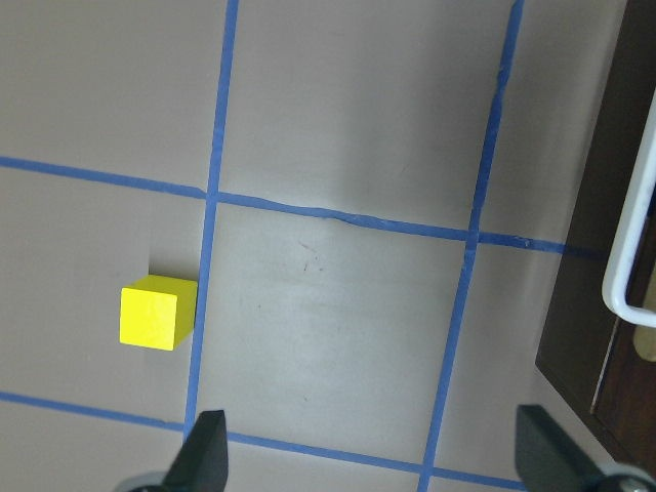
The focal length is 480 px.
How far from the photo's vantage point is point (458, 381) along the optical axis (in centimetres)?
45.6

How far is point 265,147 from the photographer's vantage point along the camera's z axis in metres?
0.431

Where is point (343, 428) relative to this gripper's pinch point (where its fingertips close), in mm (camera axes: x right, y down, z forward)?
(1, 123, 312)

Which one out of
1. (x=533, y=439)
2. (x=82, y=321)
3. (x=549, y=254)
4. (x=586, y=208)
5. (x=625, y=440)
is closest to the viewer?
(x=533, y=439)

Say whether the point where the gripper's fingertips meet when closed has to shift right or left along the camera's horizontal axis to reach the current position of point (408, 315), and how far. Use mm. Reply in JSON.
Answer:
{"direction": "right", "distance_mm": 61}

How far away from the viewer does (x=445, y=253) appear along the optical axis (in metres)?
0.437

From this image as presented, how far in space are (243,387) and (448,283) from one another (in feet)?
0.739

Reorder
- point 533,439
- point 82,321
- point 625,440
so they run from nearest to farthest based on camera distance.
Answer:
1. point 533,439
2. point 625,440
3. point 82,321

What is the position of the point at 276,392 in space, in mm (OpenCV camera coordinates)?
(-54, 143, 471)

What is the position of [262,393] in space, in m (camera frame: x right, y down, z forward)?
(-0.067, 0.144, 0.472)

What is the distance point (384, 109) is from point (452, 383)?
26.5cm

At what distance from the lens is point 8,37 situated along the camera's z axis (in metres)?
0.429

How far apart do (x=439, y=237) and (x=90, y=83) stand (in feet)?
1.138

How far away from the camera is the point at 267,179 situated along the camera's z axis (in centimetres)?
43.6

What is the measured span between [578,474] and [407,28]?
0.382 metres

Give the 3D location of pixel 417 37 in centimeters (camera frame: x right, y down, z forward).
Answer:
(7.4, -18.0, 40.7)

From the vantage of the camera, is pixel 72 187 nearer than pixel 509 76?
No

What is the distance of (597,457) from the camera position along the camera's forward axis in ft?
1.500

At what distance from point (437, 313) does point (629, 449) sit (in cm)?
18.7

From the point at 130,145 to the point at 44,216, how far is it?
0.113 m

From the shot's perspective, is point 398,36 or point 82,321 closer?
point 398,36

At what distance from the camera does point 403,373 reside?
45.9 cm

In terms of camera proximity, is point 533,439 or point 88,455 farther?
point 88,455

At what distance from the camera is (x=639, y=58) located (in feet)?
1.169

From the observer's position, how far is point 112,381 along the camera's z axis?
481 millimetres

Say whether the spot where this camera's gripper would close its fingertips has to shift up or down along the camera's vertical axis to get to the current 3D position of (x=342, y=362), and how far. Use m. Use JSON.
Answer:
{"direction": "down", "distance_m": 0.054}

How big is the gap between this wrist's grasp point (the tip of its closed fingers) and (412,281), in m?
0.291
